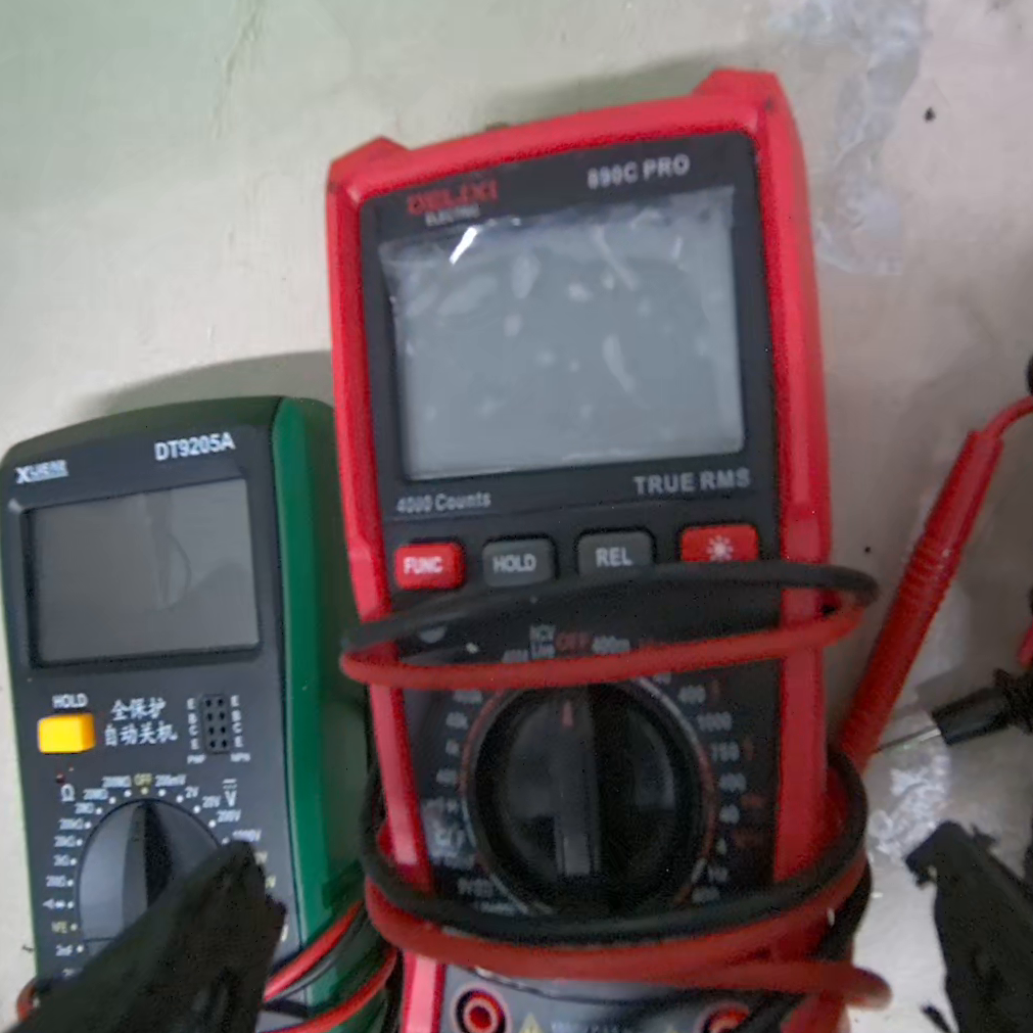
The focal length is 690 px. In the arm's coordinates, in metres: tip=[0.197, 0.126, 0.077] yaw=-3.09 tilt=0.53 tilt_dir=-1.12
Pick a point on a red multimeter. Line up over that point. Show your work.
Red multimeter: pixel (573, 342)
Where the gripper would land: (619, 843)
Error right in the image ≈ -0.007 m
Error up in the image ≈ 0.073 m
Image right, in the arm's axes = (cos(yaw), sin(yaw)) = (cos(-3.09), sin(-3.09)) = (-0.999, -0.052)
Image up, in the arm's axes = (-sin(yaw), cos(yaw)) = (0.052, -0.999)
Move = error right × image right + error up × image up = -0.007 × (-0.999, -0.052) + 0.073 × (0.052, -0.999) = (0.011, -0.073) m
Target = tip + move = (0.197, 0.126) + (0.011, -0.073) = (0.208, 0.053) m
Length of the move = √(0.011² + (-0.073)²) = 0.074 m
Lined up before the move (within 0.02 m)? 0.074 ≥ 0.02, so no
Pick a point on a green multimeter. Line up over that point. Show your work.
Green multimeter: pixel (149, 576)
Where the gripper would land: (619, 843)
Error right in the image ≈ -0.112 m
Error up in the image ≈ 0.035 m
Image right, in the arm's axes = (cos(yaw), sin(yaw)) = (cos(-3.09), sin(-3.09)) = (-0.999, -0.052)
Image up, in the arm's axes = (-sin(yaw), cos(yaw)) = (0.052, -0.999)
Move = error right × image right + error up × image up = -0.112 × (-0.999, -0.052) + 0.035 × (0.052, -0.999) = (0.114, -0.029) m
Target = tip + move = (0.197, 0.126) + (0.114, -0.029) = (0.311, 0.097) m
Length of the move = √(0.114² + (-0.029)²) = 0.118 m
Lined up before the move (within 0.02 m)? 0.118 ≥ 0.02, so no
